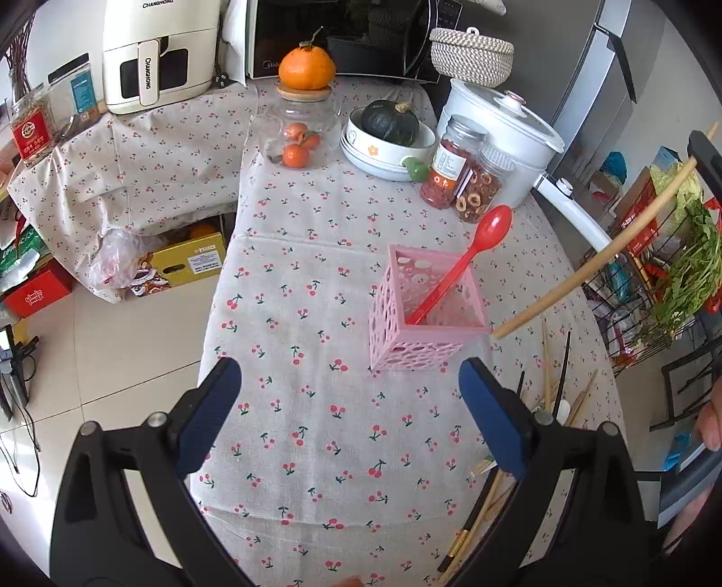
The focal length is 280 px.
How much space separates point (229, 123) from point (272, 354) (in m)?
0.456

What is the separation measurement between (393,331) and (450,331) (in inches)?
1.62

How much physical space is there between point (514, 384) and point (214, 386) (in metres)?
0.318

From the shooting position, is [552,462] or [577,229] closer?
[552,462]

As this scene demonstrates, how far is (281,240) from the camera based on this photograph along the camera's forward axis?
0.328m

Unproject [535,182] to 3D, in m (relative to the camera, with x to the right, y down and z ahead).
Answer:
(0.335, -0.183, 0.391)

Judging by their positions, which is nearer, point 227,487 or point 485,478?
point 227,487

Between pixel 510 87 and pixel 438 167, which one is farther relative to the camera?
pixel 510 87

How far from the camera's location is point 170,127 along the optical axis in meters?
0.372

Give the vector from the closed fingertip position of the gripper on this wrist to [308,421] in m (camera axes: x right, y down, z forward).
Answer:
(-0.035, 0.087, 0.093)

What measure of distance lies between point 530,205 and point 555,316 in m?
0.286

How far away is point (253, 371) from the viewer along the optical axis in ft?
0.784

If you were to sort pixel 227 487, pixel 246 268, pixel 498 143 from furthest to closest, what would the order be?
pixel 498 143 → pixel 246 268 → pixel 227 487

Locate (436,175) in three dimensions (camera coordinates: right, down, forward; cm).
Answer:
(13.2, -16.3, 38.0)

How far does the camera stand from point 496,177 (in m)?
0.342

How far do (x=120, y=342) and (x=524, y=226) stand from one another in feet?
3.038

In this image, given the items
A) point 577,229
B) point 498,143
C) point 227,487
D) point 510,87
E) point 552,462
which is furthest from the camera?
point 510,87

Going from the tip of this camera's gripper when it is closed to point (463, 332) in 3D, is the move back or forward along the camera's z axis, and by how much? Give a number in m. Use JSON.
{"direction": "forward", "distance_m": 0.056}

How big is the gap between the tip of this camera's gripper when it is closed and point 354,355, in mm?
142

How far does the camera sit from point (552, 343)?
0.313m

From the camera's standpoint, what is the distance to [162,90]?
12.28 inches

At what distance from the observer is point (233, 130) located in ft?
1.510

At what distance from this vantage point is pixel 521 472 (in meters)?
0.054

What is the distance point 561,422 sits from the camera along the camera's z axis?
9.24 inches

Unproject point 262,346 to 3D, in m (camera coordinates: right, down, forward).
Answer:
(-0.083, 0.060, 0.255)

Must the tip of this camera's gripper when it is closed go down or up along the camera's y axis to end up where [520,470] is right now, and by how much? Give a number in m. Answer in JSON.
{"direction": "down", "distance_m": 0.019}

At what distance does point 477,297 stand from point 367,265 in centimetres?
15.3
